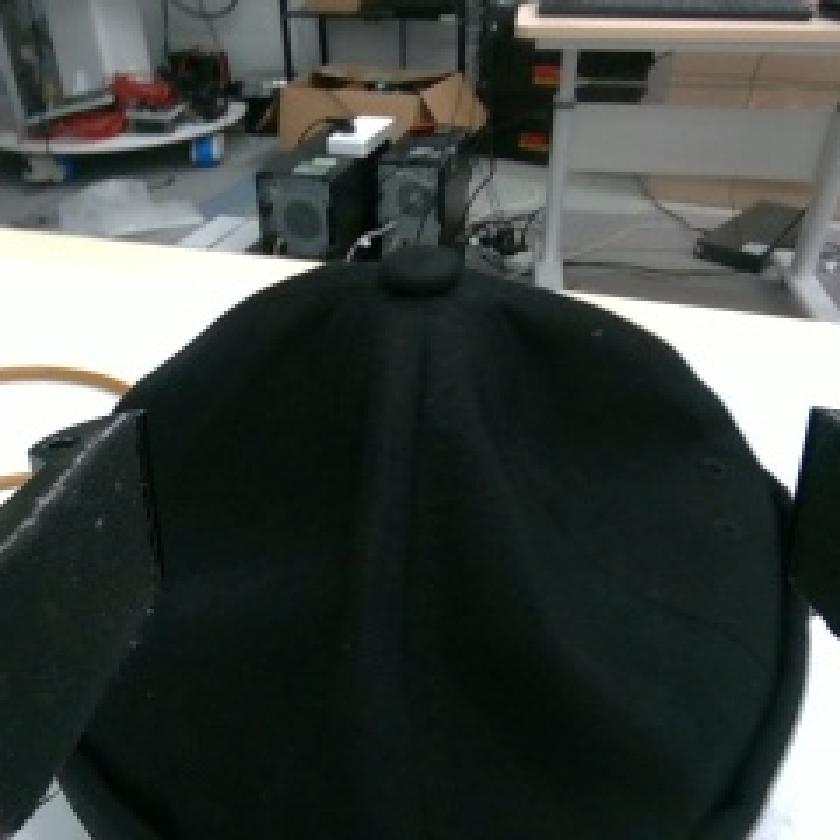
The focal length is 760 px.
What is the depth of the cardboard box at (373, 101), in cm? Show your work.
Actual size ~ 69.8 cm
Edge pixels: (279, 108), (478, 95)
Apparent size = sqrt((478 - 279)**2 + (108 - 95)**2) = 199 px
Distance from the camera = focal length * actual size / apparent size = 760 * 69.8 / 199 = 266.6 cm
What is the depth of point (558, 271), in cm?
181.5
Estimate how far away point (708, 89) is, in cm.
223.7
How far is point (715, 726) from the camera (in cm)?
14.2
